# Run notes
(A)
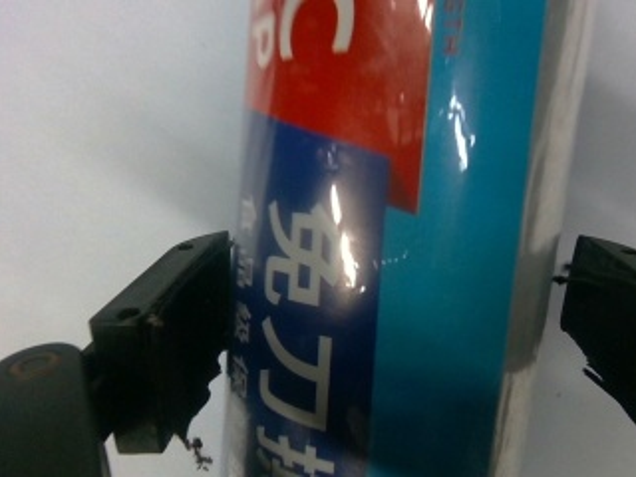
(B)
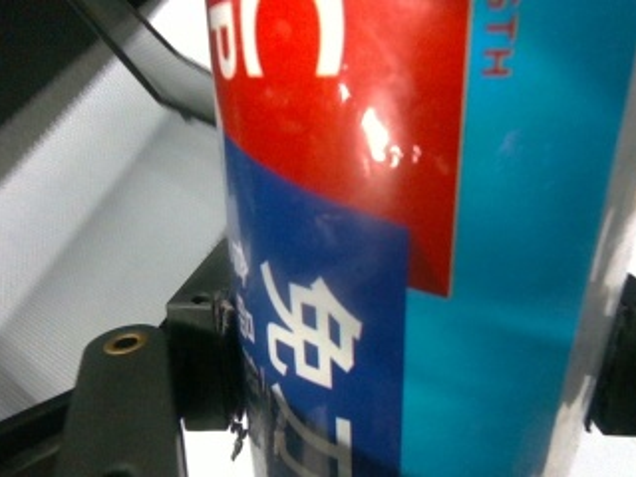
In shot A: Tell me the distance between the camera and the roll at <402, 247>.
0.051 meters.
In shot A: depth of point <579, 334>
Somewhere near 0.082 meters.
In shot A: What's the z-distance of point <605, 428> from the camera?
The camera is 0.117 meters from point <605, 428>.
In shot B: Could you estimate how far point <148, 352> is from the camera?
Roughly 0.066 meters.
